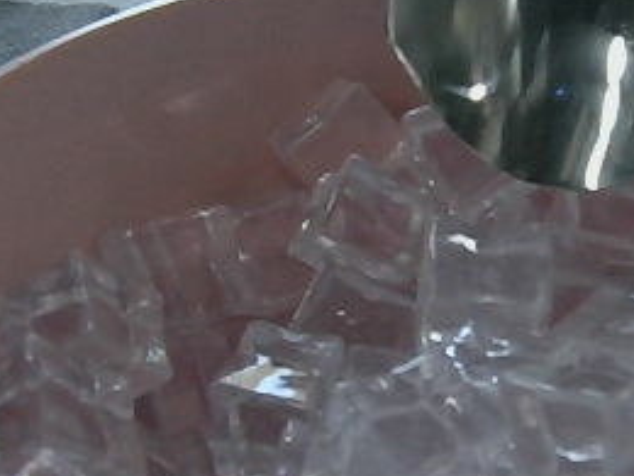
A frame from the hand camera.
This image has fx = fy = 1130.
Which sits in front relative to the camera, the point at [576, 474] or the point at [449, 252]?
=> point at [576, 474]
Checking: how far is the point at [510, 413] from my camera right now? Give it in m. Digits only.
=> 0.171
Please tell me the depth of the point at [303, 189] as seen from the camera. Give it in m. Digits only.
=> 0.263
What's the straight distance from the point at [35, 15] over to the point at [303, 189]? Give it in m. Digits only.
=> 0.254
